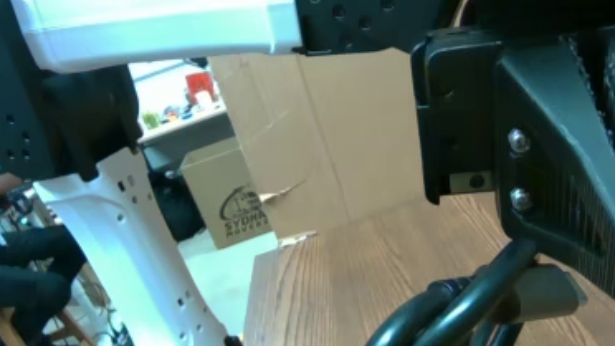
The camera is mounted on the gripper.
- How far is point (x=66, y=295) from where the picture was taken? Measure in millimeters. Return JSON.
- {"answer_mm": 2002}
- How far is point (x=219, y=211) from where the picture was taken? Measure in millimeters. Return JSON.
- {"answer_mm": 3679}
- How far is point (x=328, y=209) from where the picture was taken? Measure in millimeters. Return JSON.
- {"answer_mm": 1056}
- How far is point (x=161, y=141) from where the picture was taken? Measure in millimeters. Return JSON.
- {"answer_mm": 3924}
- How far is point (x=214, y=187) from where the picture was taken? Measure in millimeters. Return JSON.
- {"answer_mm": 3643}
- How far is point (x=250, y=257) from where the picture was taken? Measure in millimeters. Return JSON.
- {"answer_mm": 3317}
